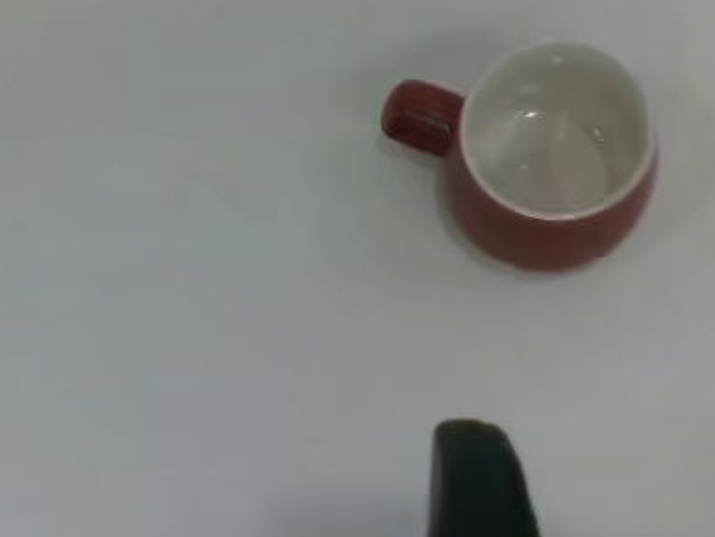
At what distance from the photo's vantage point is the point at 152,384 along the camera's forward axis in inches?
21.95

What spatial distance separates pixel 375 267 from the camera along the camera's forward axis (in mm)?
561

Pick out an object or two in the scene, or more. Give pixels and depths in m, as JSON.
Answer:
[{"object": "red cup", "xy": [552, 154], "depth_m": 0.526}]

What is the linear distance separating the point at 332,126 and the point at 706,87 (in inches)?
7.23

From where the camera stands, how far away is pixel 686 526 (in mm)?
520

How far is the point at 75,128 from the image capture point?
1.949 feet

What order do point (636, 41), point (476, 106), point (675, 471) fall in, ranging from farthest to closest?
point (636, 41) → point (675, 471) → point (476, 106)

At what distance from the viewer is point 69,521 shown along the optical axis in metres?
0.55

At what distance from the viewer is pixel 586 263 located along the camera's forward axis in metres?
0.55

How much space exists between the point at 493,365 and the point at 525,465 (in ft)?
0.16

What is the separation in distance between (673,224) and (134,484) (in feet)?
0.94

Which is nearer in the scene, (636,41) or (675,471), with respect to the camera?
(675,471)

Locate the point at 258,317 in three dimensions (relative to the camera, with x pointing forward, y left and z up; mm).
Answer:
(560, 49, -24)

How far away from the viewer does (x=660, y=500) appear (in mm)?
523

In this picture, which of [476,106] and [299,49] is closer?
[476,106]

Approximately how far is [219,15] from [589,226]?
0.803 feet

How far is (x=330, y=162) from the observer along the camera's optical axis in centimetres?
57.6

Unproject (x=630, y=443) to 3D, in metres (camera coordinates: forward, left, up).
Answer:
(0.530, -0.124, -0.080)
